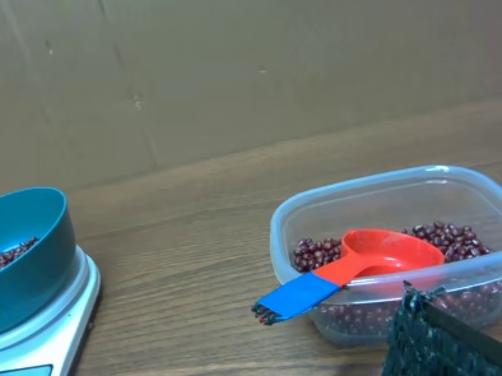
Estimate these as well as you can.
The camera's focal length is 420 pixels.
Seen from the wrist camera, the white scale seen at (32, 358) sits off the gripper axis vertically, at 21.1 centimeters down.
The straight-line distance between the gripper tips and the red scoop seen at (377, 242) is 25.3 centimeters.
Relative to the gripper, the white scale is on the left.
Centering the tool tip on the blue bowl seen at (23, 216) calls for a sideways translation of 18.9 centimeters left.
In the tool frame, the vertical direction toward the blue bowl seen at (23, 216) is down.
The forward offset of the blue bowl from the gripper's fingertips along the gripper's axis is 31.5 centimeters.
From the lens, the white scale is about 33.4 centimeters away.
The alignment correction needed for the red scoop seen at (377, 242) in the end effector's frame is 13.5 centimeters right and 10.9 centimeters down.
